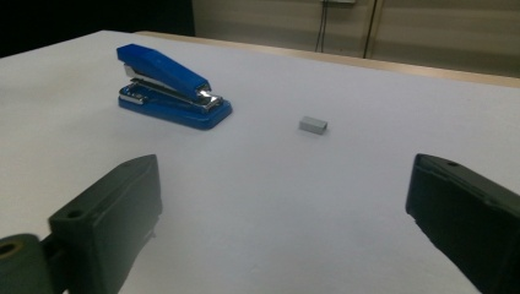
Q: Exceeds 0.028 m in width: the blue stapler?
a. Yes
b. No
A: a
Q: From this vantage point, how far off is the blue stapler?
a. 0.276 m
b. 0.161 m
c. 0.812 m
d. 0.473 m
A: a
